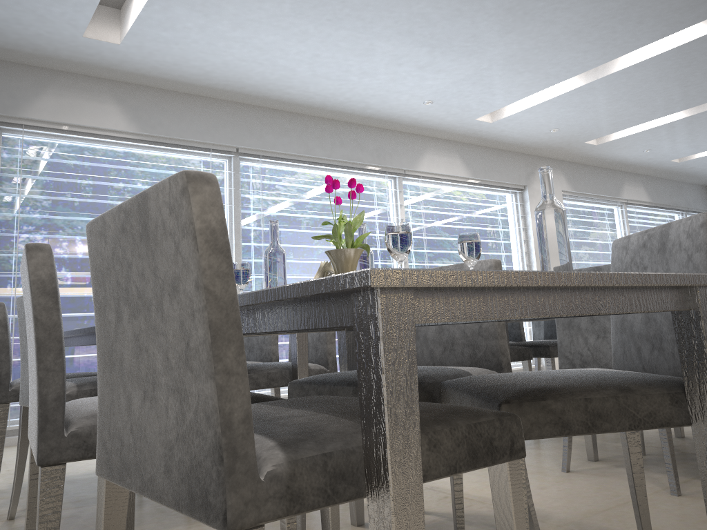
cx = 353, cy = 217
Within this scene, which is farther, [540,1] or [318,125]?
[318,125]

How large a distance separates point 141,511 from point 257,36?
9.49 ft

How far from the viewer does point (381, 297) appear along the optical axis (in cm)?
66

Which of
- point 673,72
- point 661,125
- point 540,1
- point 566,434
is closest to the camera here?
point 566,434

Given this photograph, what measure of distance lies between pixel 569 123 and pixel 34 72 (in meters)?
4.75

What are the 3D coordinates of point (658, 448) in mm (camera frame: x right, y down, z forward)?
(1334, 1012, 2671)

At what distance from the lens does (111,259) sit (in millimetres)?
859

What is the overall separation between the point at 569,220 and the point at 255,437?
24.4 feet

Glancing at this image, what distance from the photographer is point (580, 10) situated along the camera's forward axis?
388 cm

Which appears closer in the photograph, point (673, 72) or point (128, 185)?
point (128, 185)

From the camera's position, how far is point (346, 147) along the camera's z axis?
5627 mm

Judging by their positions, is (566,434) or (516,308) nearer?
(516,308)

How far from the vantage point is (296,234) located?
5.35 m

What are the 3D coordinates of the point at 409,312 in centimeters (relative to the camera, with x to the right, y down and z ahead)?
(6, 11, 68)

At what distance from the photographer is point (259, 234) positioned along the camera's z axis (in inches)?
203

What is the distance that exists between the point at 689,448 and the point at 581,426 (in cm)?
205

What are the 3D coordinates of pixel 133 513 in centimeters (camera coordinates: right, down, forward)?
(-53, 72, 148)

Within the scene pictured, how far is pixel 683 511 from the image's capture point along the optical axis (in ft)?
5.88

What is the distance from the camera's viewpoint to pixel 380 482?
64 centimetres

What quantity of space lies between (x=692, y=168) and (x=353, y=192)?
27.3 feet

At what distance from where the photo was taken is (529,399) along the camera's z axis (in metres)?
1.02

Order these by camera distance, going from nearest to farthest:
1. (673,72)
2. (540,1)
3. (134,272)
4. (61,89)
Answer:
1. (134,272)
2. (540,1)
3. (61,89)
4. (673,72)

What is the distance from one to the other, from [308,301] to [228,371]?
19 centimetres
